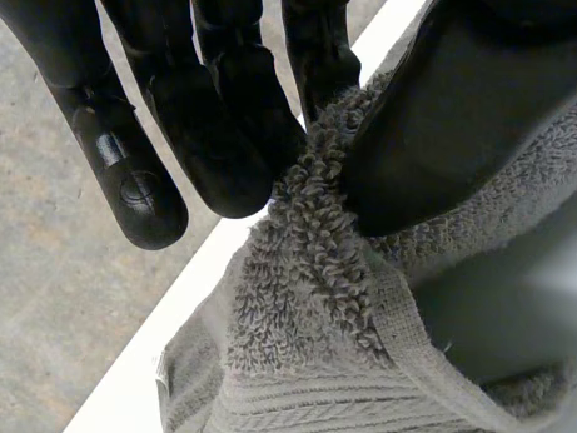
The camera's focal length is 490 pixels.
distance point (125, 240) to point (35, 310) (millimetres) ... 129
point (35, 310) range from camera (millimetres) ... 566
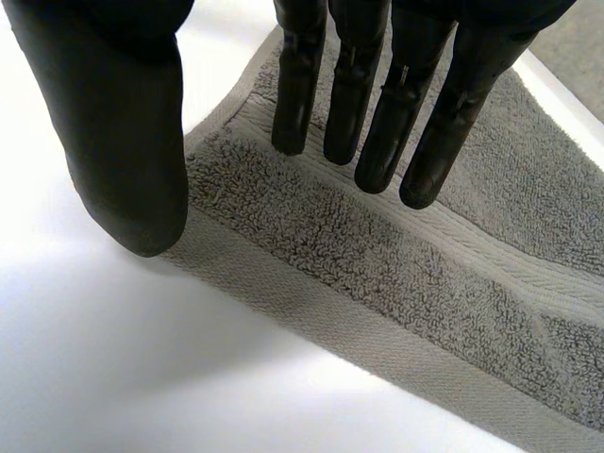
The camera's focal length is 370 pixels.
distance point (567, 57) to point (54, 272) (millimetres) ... 881
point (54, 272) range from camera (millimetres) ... 114
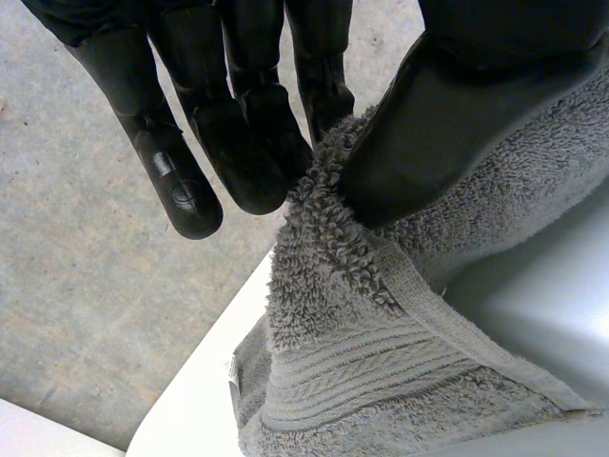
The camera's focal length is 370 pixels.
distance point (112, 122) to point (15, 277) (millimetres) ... 249
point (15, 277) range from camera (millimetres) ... 503
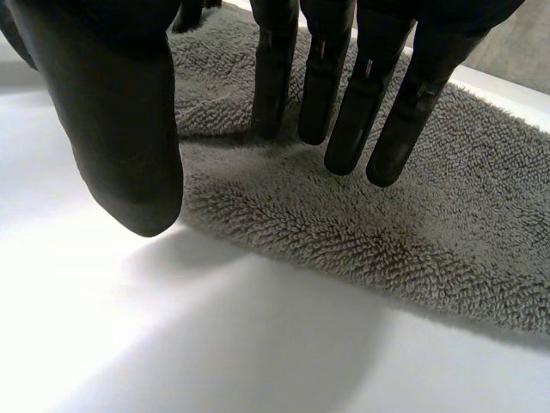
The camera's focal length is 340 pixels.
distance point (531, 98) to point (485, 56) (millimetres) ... 126
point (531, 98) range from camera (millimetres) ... 499
